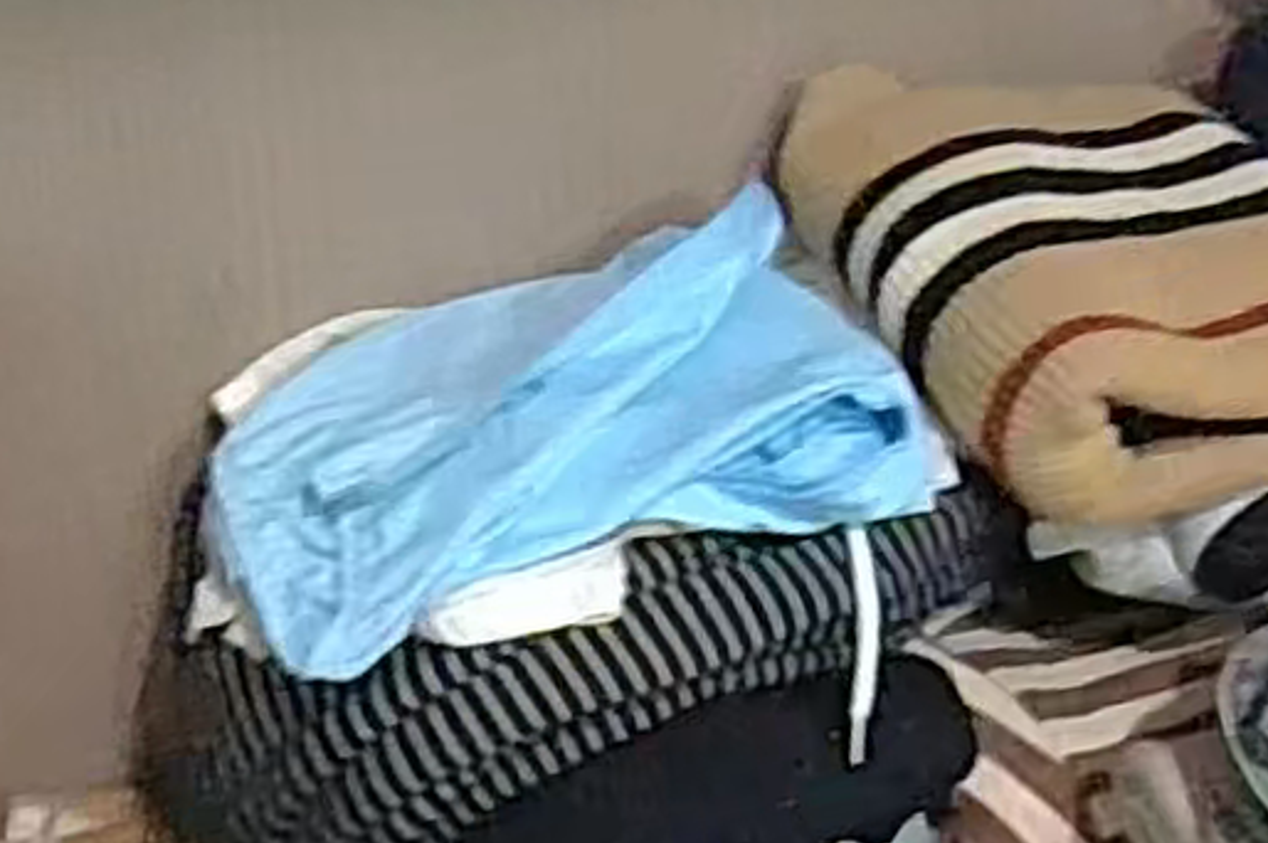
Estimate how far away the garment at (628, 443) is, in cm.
57.8
